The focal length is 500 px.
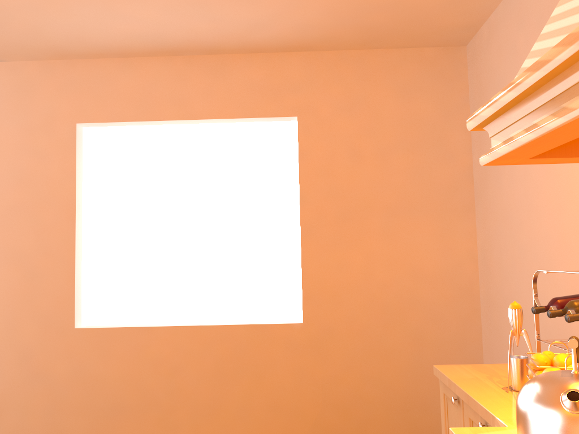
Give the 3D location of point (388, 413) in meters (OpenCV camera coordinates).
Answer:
(0.63, 1.25, 3.18)

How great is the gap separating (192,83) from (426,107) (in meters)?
1.57

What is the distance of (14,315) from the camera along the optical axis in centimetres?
328

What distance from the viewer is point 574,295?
1.82m

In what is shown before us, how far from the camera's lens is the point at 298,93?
3.35 metres

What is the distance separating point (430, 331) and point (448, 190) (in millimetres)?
917

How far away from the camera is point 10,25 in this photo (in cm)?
289

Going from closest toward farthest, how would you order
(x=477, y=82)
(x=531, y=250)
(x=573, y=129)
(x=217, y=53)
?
1. (x=573, y=129)
2. (x=531, y=250)
3. (x=477, y=82)
4. (x=217, y=53)

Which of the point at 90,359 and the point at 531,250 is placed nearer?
the point at 531,250

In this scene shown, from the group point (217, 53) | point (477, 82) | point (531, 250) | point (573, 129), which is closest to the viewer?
point (573, 129)

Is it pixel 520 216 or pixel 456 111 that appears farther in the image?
pixel 456 111

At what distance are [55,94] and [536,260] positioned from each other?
3.12 m

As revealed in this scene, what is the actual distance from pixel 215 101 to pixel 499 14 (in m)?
1.79

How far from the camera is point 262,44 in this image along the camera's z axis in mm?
3239

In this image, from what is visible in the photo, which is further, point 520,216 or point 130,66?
point 130,66

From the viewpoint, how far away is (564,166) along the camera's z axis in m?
2.16

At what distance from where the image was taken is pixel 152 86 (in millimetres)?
3375

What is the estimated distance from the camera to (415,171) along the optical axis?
329 cm

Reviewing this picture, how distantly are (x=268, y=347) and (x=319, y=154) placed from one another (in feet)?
4.26

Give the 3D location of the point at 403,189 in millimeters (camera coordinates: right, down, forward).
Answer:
(750, -180, 3284)

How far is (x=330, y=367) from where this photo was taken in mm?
3206

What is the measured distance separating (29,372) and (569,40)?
3.49 meters

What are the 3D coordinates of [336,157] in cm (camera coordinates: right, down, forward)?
(31, -39, 331)
